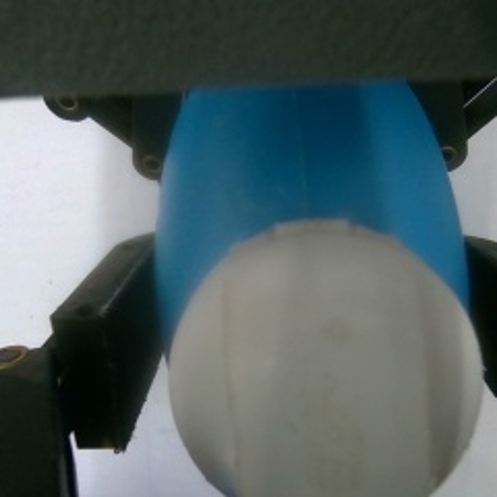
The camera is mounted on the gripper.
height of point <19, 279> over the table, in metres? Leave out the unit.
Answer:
0.000
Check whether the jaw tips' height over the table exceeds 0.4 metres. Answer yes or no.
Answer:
No.
